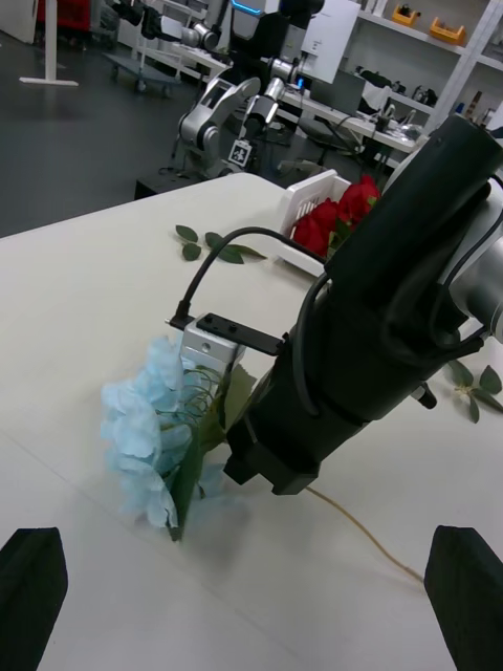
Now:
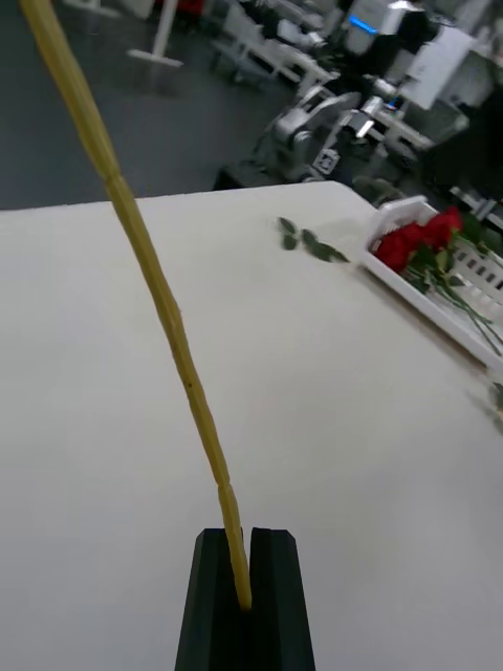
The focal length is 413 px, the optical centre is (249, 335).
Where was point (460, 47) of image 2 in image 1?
[350, 16]
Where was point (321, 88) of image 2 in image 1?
[217, 80]
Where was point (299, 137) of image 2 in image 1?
[208, 135]
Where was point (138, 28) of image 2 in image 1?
[26, 53]
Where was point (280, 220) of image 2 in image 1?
[176, 229]
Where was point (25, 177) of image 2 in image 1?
out of view
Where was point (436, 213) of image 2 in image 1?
[348, 184]
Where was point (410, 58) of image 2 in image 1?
[301, 33]
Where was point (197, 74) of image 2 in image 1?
[98, 91]
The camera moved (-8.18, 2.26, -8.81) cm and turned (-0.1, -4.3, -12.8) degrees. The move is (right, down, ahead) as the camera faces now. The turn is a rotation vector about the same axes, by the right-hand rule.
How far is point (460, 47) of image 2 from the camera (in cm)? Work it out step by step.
In image 1: (350, 16)
Lens distortion: too large to triangulate
Estimated depth ≈ 241.0 cm
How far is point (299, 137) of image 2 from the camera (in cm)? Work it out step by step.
In image 1: (208, 135)
Lens distortion: small
With the camera's turn undone = (208, 135) rotated by (0.1, 4.3, 12.8) degrees = (284, 134)
Disparity in x = 284 - 299 = -15 px
Pixels from centre = 284 - 249 = 35 px
Depth = (focal length × move right - pixels from centre × move ahead) / disparity = (413 × (-8.18) - 35 × (-8.81)) / (-15) = (-3378.34 - (-308.35)) / (-15) = -3069.99 / (-15) = 204.7 cm
